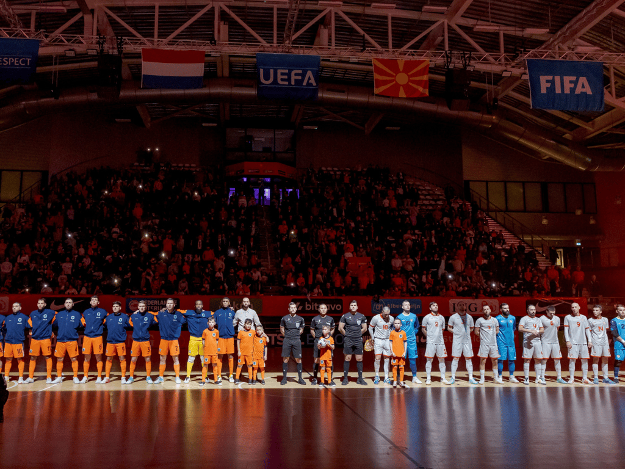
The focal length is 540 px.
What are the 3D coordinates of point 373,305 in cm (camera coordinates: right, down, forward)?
(225, 260, 2004)

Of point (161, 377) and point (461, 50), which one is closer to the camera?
point (161, 377)

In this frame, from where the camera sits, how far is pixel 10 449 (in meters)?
7.20

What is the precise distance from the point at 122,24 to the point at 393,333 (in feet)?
44.5

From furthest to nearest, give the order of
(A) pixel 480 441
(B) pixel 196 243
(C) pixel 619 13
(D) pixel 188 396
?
(B) pixel 196 243 → (C) pixel 619 13 → (D) pixel 188 396 → (A) pixel 480 441

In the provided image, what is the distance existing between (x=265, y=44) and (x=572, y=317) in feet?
42.4

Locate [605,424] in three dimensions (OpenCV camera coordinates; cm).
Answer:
(491, 318, 932)

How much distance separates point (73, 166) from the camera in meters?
32.3

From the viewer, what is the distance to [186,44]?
18.9m

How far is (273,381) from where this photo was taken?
1352 cm

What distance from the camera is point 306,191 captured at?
99.1ft

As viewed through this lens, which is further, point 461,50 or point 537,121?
point 537,121

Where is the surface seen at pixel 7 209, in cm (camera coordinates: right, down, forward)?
(-1540, -125, 2637)

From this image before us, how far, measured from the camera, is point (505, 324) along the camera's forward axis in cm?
1429

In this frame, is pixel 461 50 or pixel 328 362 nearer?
pixel 328 362

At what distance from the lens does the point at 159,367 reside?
14.2 metres

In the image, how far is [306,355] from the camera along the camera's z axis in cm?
1941

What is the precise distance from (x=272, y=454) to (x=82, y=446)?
2716 millimetres

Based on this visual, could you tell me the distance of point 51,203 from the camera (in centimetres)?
2596

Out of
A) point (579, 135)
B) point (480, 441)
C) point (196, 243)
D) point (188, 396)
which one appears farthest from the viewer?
point (579, 135)

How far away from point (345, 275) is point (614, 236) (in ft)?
72.6

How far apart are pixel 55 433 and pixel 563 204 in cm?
3626

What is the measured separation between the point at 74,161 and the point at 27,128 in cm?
371
